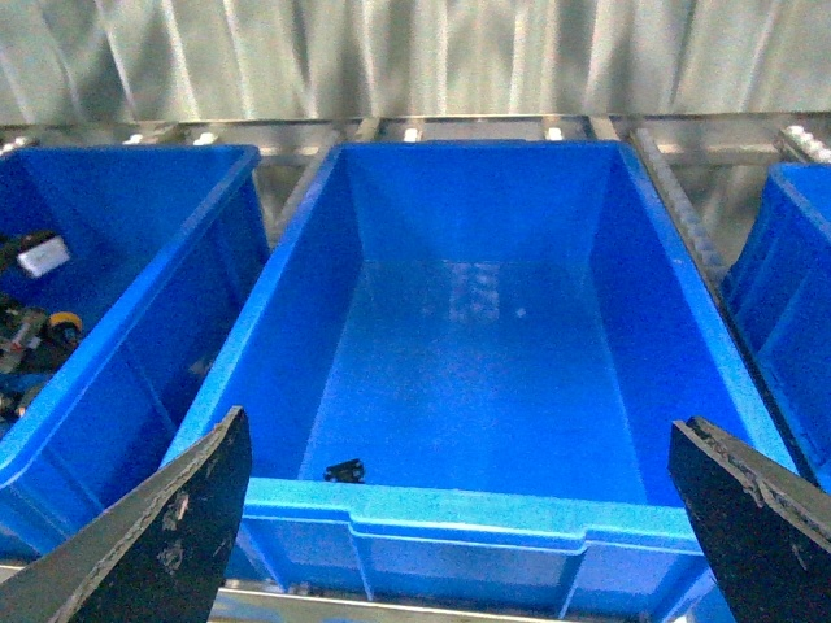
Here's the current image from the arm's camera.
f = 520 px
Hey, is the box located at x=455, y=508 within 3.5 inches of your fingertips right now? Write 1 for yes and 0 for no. 0
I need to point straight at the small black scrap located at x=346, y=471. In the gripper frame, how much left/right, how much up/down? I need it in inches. 2.9 inches to the left / 11.5 inches down
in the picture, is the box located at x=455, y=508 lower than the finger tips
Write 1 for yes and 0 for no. 1
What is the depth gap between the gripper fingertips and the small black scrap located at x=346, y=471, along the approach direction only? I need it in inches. 10.5 inches
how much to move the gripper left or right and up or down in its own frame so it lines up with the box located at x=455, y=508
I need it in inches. 0.5 inches to the right / 5.9 inches down
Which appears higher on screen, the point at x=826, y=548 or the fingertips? the fingertips
